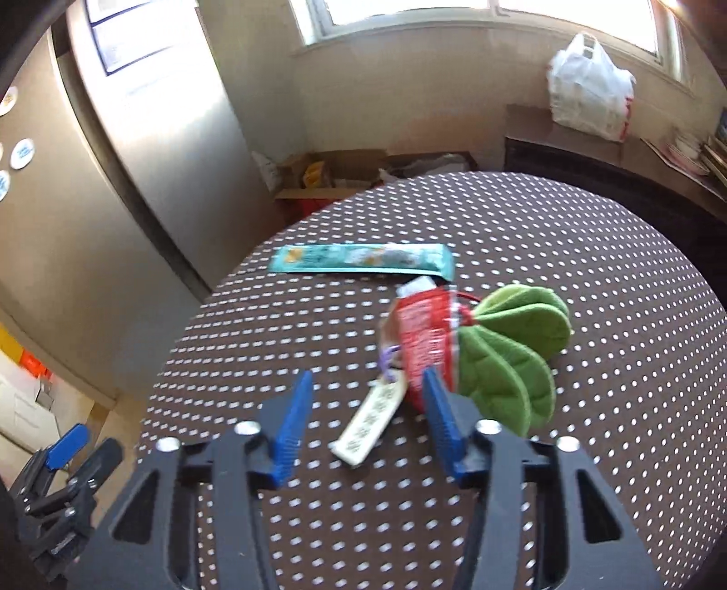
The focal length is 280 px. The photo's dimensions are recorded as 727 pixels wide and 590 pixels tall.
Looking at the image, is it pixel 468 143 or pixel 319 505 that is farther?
pixel 468 143

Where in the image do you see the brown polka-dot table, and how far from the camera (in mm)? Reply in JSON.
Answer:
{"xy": [568, 254], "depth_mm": 183}

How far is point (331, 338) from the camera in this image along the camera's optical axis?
0.185 metres

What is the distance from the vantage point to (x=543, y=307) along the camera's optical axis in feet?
0.412

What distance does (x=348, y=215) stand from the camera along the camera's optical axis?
0.269 meters

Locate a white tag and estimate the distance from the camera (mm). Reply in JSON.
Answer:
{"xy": [370, 420], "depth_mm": 141}

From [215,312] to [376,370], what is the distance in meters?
0.158

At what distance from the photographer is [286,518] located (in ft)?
0.380

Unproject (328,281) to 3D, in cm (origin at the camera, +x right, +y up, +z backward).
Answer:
(-2.9, 1.8, -21.7)

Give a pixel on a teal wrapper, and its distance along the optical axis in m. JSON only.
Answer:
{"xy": [359, 261], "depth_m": 0.214}

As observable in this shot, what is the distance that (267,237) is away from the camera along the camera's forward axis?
1083 mm

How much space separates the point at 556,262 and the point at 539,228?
43 mm

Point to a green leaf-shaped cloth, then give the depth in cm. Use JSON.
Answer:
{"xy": [514, 354], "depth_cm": 11.6}

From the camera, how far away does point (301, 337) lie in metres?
0.190

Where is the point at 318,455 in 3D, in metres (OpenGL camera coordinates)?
(-0.026, -0.084, -0.138)

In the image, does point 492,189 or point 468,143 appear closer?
point 492,189

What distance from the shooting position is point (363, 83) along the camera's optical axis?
852mm

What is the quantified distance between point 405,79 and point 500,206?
3.026ft

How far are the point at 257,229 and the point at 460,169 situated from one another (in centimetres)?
78.0

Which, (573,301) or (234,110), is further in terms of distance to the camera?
(234,110)

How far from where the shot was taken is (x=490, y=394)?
0.113m

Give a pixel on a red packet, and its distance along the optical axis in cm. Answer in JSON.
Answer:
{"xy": [425, 336], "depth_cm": 14.5}
